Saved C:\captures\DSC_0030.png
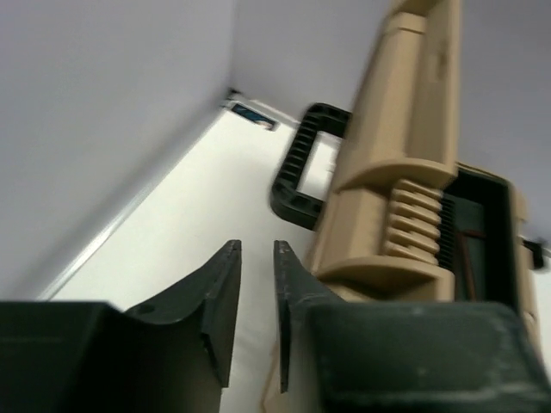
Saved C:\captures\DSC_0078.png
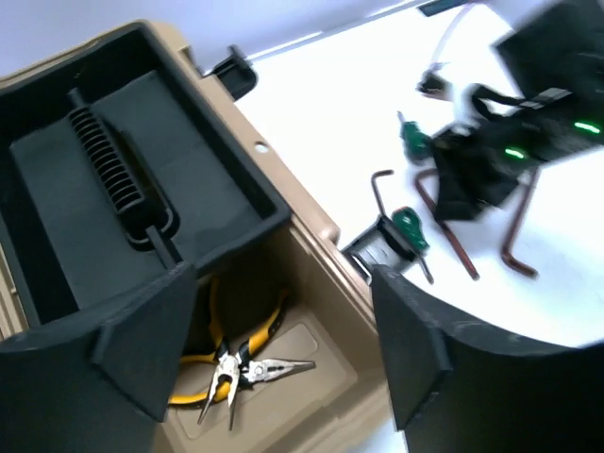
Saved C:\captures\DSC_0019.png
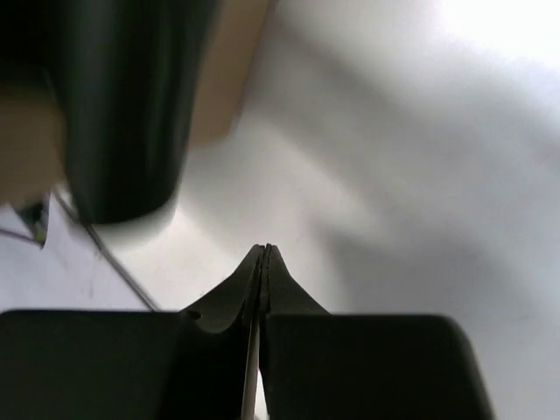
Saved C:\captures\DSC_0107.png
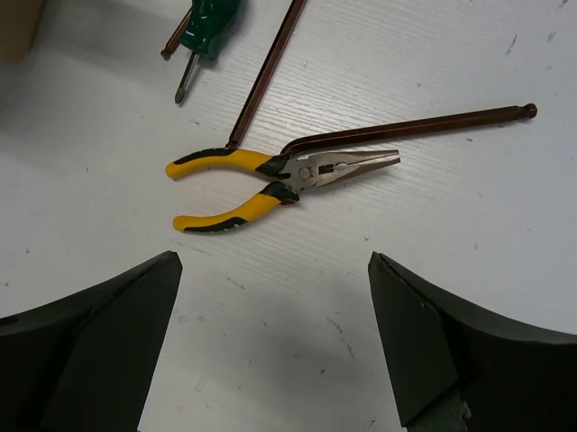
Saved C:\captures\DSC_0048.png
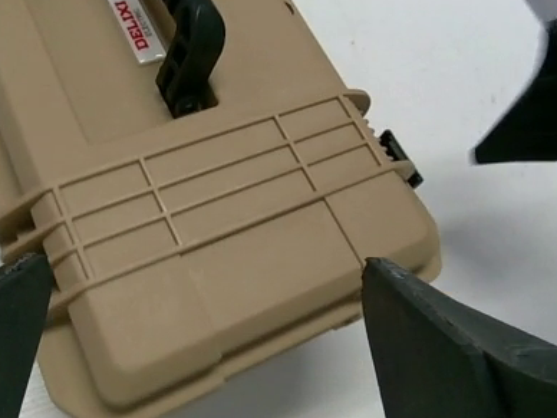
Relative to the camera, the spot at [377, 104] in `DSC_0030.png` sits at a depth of 21.1 cm.
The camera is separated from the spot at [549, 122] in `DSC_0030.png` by 53.4 cm.
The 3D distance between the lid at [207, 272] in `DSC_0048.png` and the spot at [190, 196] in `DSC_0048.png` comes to 4.2 cm.
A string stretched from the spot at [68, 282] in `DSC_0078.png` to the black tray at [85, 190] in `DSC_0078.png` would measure 9.3 cm.
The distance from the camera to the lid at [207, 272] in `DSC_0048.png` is 28.1 cm.
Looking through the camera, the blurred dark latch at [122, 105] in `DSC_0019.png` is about 5.1 cm away.
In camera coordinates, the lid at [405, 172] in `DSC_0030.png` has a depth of 15.5 cm.
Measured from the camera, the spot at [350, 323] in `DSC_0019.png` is 3.4 cm away.
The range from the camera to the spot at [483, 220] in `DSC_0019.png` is 16.0 cm.
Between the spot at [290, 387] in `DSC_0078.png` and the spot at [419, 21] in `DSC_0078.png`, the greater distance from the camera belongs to the spot at [419, 21] in `DSC_0078.png`.
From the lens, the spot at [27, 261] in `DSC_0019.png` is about 48.4 cm away.
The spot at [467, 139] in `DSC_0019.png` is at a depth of 15.3 cm.
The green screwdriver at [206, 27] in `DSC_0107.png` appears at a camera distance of 24.1 cm.
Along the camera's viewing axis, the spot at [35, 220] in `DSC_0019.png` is 42.9 cm out.
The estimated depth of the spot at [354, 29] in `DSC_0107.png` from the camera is 25.0 cm.
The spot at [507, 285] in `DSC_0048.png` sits 61.8 cm from the camera.
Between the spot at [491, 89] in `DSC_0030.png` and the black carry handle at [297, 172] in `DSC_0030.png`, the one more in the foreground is the black carry handle at [297, 172] in `DSC_0030.png`.
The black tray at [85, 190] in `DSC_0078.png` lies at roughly 35.6 cm from the camera.
